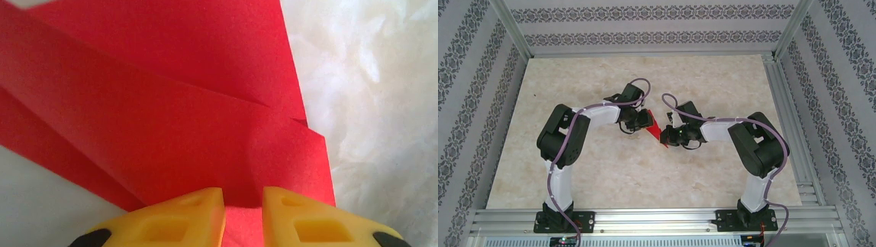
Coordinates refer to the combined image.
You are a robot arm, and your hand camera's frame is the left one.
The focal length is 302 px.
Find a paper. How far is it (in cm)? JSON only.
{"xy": [168, 95], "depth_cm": 7.4}
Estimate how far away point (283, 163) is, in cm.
9.8
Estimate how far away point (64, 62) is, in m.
0.061
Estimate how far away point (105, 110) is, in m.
0.067
